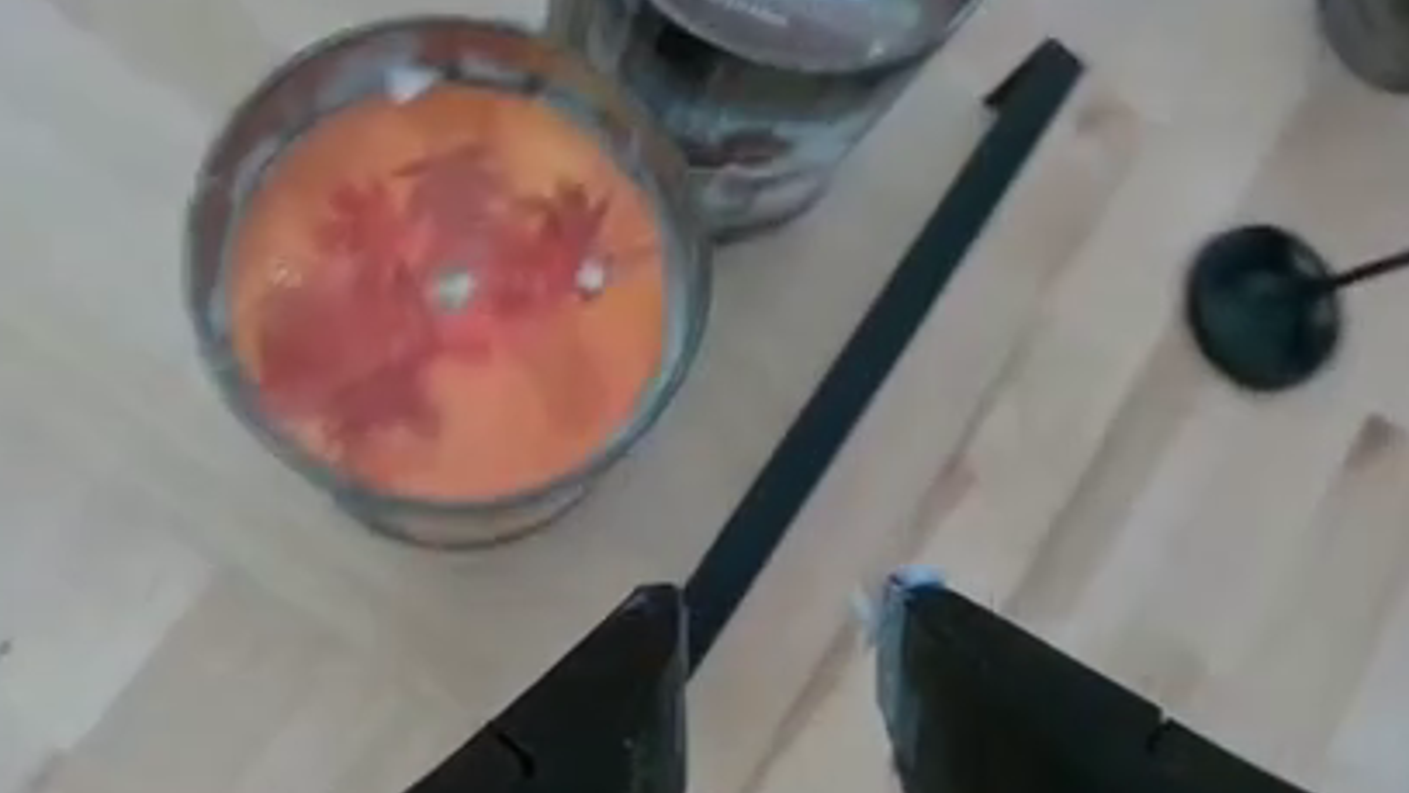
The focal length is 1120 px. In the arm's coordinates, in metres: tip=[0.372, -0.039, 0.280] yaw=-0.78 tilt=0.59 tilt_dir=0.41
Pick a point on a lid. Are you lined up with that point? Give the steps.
Lid: pixel (448, 254)
Going straight down, the gripper lands at: (501, 635)
Error right in the picture ≈ -0.030 m
Error up in the picture ≈ 0.060 m
Picture right, in the arm's axes = (cos(yaw), sin(yaw)) = (cos(-0.78), sin(-0.78)) = (0.711, -0.703)
Picture up, in the arm's axes = (-sin(yaw), cos(yaw)) = (0.703, 0.711)
Move = error right · picture right + error up · picture up = -0.030 · (0.711, -0.703) + 0.060 · (0.703, 0.711) = (0.021, 0.064) m
Target = tip + move = (0.372, -0.039) + (0.021, 0.064) = (0.393, 0.025) m
Length of the move = √(0.021² + 0.064²) = 0.067 m
Lined up (within 0.02 m)? 0.067 ≥ 0.02, so no
